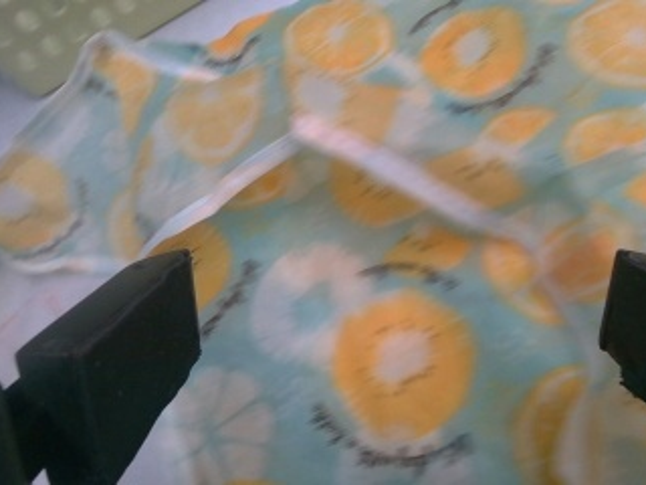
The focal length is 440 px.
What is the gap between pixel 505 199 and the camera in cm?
15.6

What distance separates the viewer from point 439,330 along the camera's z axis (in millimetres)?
140

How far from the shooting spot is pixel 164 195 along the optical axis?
198 millimetres

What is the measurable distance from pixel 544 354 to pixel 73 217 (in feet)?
0.650

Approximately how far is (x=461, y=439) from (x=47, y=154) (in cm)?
23.6

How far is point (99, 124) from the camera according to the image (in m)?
0.238

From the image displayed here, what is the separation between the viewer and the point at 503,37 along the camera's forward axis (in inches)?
7.35

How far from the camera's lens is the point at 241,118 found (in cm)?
20.8

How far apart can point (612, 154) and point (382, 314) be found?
0.102m

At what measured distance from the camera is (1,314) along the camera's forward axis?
199 mm

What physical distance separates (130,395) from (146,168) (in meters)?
0.160

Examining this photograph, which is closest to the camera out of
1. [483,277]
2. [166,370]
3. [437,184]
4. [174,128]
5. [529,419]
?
[166,370]

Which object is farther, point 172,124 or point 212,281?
point 172,124

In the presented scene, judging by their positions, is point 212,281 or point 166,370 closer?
point 166,370

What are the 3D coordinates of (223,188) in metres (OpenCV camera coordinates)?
(-0.042, -0.023, 0.191)

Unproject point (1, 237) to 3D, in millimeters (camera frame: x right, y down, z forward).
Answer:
(-142, -2, 205)

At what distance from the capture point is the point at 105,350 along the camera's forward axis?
0.214 ft

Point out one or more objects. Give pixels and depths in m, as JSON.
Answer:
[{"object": "printed cloth", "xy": [386, 251], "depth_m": 0.159}]
